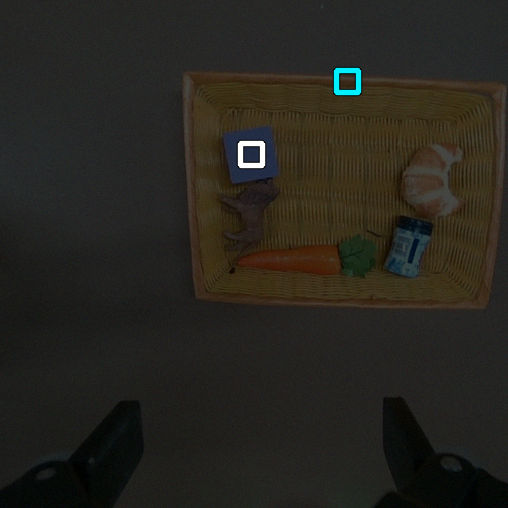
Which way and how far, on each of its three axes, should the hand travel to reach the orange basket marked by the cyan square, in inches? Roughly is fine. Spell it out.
Three inches to the right, nine inches up, thirteen inches forward
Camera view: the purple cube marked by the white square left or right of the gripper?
Left
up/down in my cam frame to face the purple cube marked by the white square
Up
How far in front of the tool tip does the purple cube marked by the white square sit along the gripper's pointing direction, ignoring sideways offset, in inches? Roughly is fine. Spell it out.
Fourteen inches
